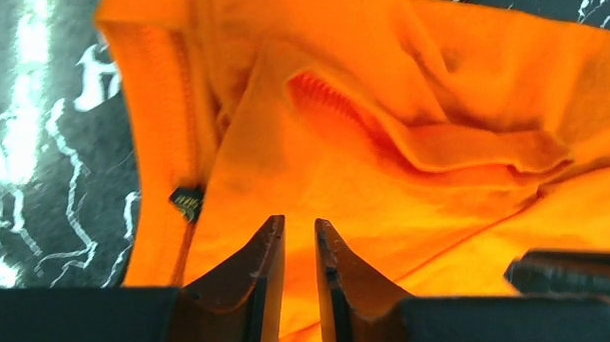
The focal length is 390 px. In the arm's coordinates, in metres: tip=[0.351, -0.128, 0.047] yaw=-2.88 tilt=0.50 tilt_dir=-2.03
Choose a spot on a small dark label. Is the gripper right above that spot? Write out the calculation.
Small dark label: pixel (188, 199)
Spot straight below the gripper: (286, 203)
Offset right in the image ≈ -0.038 m
Offset up in the image ≈ 0.006 m
Image right, in the arm's axes = (cos(yaw), sin(yaw)) = (cos(-2.88), sin(-2.88)) = (-0.966, -0.259)
Image up, in the arm's axes = (-sin(yaw), cos(yaw)) = (0.259, -0.966)
Move = offset right × image right + offset up × image up = -0.038 × (-0.966, -0.259) + 0.006 × (0.259, -0.966) = (0.038, 0.004) m
New position = tip + move = (0.351, -0.128) + (0.038, 0.004) = (0.389, -0.124) m
Length of the move = √(0.038² + 0.004²) = 0.038 m
Lined up (within 0.02 m)? 0.038 ≥ 0.02, so no
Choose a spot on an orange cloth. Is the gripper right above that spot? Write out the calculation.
Orange cloth: pixel (451, 131)
Spot straight below the gripper: (286, 203)
Offset right in the image ≈ 0.076 m
Offset up in the image ≈ 0.024 m
Image right, in the arm's axes = (cos(yaw), sin(yaw)) = (cos(-2.88), sin(-2.88)) = (-0.966, -0.259)
Image up, in the arm's axes = (-sin(yaw), cos(yaw)) = (0.259, -0.966)
Move = offset right × image right + offset up × image up = 0.076 × (-0.966, -0.259) + 0.024 × (0.259, -0.966) = (-0.067, -0.043) m
New position = tip + move = (0.351, -0.128) + (-0.067, -0.043) = (0.284, -0.171) m
Length of the move = √((-0.067)² + (-0.043)²) = 0.080 m
Lined up (within 0.02 m)? 0.080 ≥ 0.02, so no
